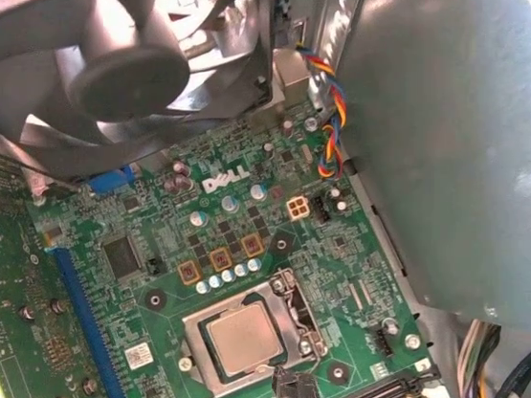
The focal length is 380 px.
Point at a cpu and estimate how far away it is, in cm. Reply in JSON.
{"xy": [242, 338], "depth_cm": 19.8}
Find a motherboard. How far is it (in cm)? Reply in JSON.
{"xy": [156, 273], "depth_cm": 20.6}
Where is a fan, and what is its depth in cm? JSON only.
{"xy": [118, 73], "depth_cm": 10.4}
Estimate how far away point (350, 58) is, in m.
0.165
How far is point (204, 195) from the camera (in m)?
0.212
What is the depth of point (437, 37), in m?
0.104
